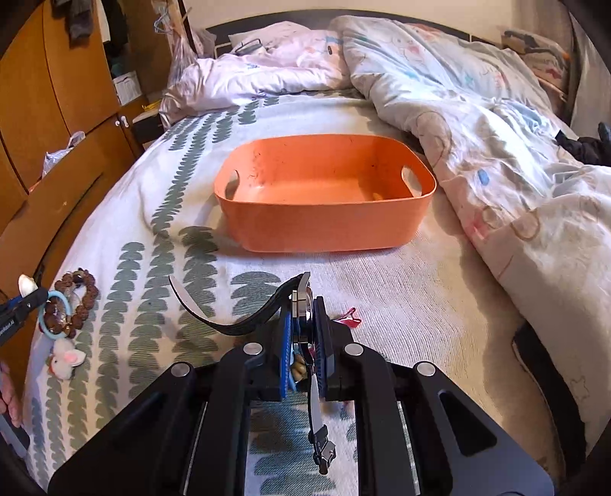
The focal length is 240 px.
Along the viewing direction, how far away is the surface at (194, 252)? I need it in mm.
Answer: The surface at (194, 252) sits about 249 millimetres away.
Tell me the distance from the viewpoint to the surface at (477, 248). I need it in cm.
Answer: It's roughly 19.2 centimetres from the lens.
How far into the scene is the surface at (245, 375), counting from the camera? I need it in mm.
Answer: It's about 64 millimetres away.
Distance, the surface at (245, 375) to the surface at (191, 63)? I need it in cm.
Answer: ~134.1 centimetres
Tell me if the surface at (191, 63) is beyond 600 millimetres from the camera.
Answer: yes
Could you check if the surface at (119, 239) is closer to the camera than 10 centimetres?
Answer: no
